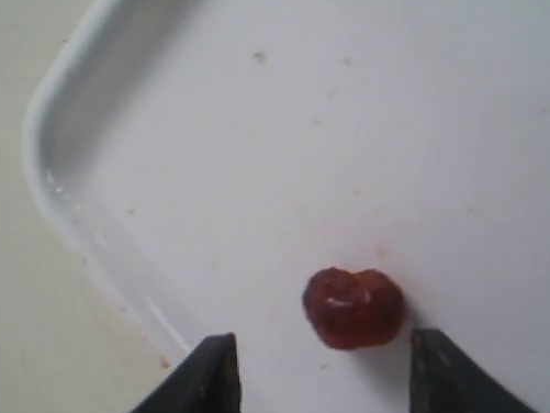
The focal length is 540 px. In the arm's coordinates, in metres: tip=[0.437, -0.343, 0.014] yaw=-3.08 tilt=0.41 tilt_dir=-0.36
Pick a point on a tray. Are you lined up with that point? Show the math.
Tray: at (231, 143)
Spot straight below the gripper: (338, 353)
Error right in the image ≈ -0.038 m
Error up in the image ≈ 0.048 m
Image right, in the arm's axes = (cos(yaw), sin(yaw)) = (cos(-3.08), sin(-3.08)) = (-0.998, -0.062)
Image up, in the arm's axes = (-sin(yaw), cos(yaw)) = (0.062, -0.998)
Move = error right · image right + error up · image up = -0.038 · (-0.998, -0.062) + 0.048 · (0.062, -0.998) = (0.041, -0.046) m
New position = tip + move = (0.437, -0.343) + (0.041, -0.046) = (0.478, -0.389) m
Distance to move = √(0.041² + (-0.046)²) = 0.062 m
Lined up (within 0.02 m)? 0.062 ≥ 0.02, so no
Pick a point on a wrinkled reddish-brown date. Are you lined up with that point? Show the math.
Wrinkled reddish-brown date: at (355, 310)
Spot straight below the gripper: (338, 353)
Error right in the image ≈ 0.005 m
Error up in the image ≈ 0.012 m
Image right, in the arm's axes = (cos(yaw), sin(yaw)) = (cos(-3.08), sin(-3.08)) = (-0.998, -0.062)
Image up, in the arm's axes = (-sin(yaw), cos(yaw)) = (0.062, -0.998)
Move = error right · image right + error up · image up = 0.005 · (-0.998, -0.062) + 0.012 · (0.062, -0.998) = (-0.004, -0.012) m
New position = tip + move = (0.437, -0.343) + (-0.004, -0.012) = (0.433, -0.355) m
Distance to move = √((-0.004)² + (-0.012)²) = 0.013 m
Lined up (within 0.02 m)? 0.013 < 0.02, so yes
